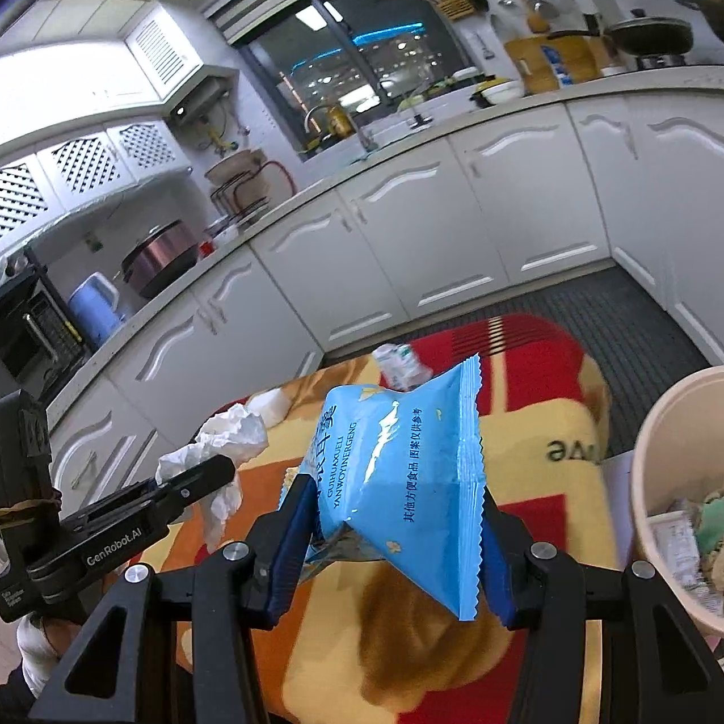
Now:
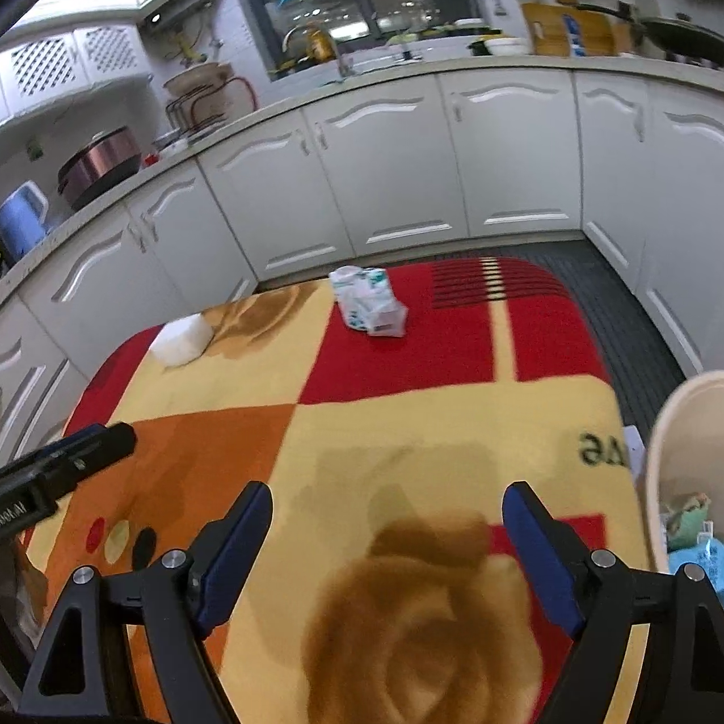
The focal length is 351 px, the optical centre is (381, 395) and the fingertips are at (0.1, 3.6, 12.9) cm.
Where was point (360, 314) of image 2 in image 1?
[398, 379]
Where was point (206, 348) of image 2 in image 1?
[287, 414]
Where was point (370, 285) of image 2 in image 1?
[400, 357]
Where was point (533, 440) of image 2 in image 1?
[513, 451]
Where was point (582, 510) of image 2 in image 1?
[543, 499]
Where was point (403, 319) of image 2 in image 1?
[429, 378]
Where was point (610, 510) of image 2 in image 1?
[570, 498]
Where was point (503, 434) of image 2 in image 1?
[492, 451]
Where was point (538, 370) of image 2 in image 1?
[523, 401]
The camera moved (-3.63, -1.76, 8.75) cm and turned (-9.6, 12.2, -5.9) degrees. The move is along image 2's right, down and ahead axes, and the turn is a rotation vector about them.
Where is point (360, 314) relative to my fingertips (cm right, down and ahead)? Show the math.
Same point in image 1: (398, 379)
Lens distortion: small
Without the rotation = (398, 379) rotated by (9.6, -12.2, 5.9) degrees = (327, 316)
Parallax in x = 327 − 360 = -33 px
Pixels from centre = 327 − 381 = -54 px
Depth = (focal length × move right − pixels from centre × move ahead) ÷ parallax = (351 × (-3.63) − (-54) × 8.75) ÷ (-33) = (-1274.13 − (-472.5)) ÷ (-33) = -801.63 ÷ (-33) = 24.3 cm
Right of the camera = (x − centre x) × depth ÷ focal length = (360 − 381) × 24.3 ÷ 351 = -1.5 cm
Down from the camera = (y − centre y) × depth ÷ focal length = (314 − 395) × 24.3 ÷ 351 = -5.6 cm
Offset = (right, down, depth) − fingertips = (-1.5, -5.6, 24.3) − (0.1, 3.6, 12.9) = (-1.6, -9.2, 11.4) cm
Between the fingers? no
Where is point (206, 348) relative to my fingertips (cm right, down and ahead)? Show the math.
Same point in image 1: (287, 414)
Lens distortion: too large to triangulate
Depth by eye ≈ 30.9 cm
Right of the camera ≈ -17.0 cm
Down from the camera ≈ -4.6 cm
Offset = (right, down, depth) − fingertips = (-17.0, -4.6, 30.9) − (0.1, 3.6, 12.9) = (-17.1, -8.2, 18.0) cm
Between the fingers? no
